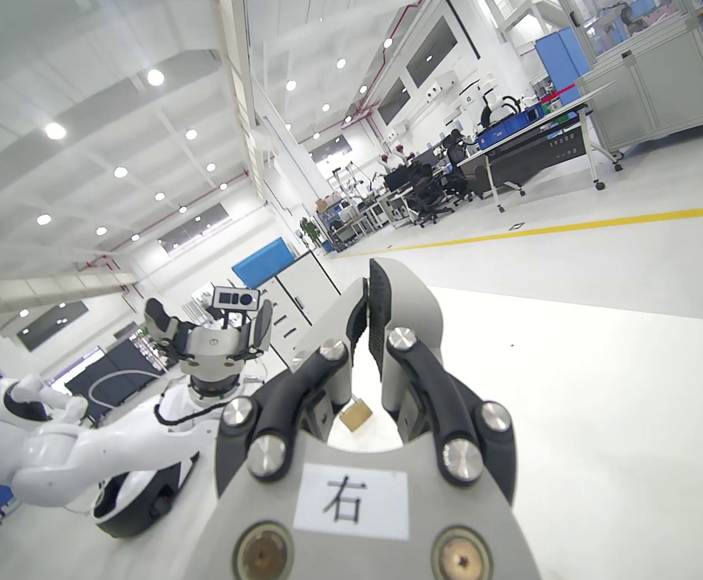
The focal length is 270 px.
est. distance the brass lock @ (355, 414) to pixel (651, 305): 1.46m
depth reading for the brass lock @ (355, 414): 0.44m
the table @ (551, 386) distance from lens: 0.30m
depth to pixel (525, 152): 2.69m
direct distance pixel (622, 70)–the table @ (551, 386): 3.22m
